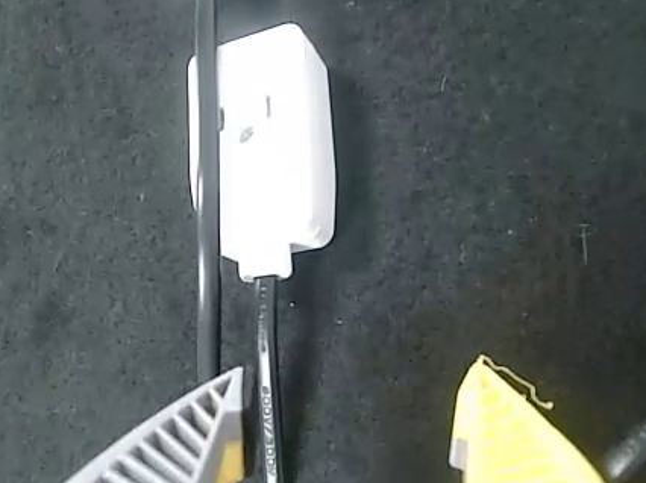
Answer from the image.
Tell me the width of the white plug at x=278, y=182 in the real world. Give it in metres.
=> 0.026 meters
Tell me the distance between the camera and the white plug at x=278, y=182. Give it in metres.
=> 0.150 meters
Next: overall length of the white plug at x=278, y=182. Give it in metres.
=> 0.056 meters
